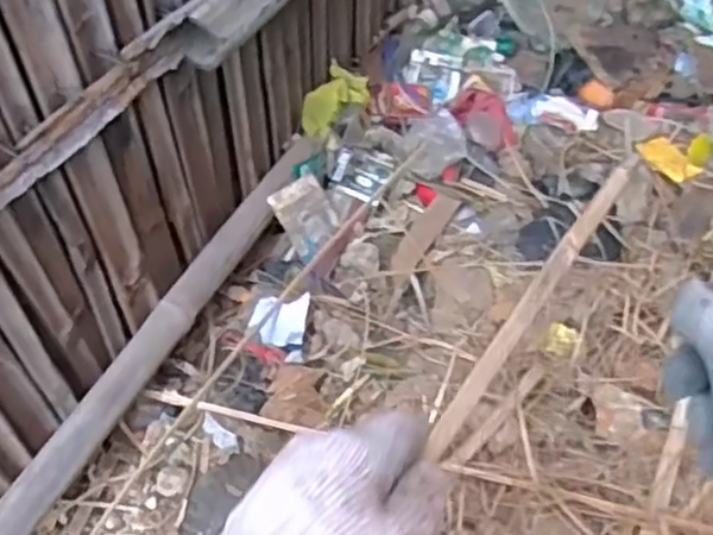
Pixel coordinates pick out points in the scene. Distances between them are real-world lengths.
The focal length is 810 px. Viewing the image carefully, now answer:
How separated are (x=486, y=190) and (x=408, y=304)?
193 mm

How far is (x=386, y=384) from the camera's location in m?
0.941

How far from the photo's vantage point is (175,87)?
2.689 ft

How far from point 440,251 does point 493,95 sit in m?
0.266

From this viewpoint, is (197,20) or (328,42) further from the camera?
(328,42)

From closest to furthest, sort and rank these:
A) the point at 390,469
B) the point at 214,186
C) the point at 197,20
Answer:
the point at 390,469, the point at 197,20, the point at 214,186

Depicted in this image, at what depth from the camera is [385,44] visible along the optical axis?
1.240 m

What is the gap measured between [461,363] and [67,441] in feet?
1.399

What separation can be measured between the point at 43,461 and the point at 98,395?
8.6 cm

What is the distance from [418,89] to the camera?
3.821 ft

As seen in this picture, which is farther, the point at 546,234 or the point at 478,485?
the point at 546,234

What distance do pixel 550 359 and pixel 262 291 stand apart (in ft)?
1.161

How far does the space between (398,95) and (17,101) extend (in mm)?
622

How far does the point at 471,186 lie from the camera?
42.33 inches

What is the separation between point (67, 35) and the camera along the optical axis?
0.663m

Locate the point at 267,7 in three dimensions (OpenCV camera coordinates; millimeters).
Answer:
(-88, -258, 801)

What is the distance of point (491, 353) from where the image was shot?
463 millimetres

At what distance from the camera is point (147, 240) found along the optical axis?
870 mm

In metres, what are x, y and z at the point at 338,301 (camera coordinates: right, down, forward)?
(-0.023, 0.042, 1.014)

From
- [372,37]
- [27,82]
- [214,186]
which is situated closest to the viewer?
[27,82]

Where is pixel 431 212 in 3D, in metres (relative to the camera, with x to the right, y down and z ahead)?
(0.098, -0.072, 1.061)

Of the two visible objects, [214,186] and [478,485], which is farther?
[214,186]

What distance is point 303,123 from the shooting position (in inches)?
43.04
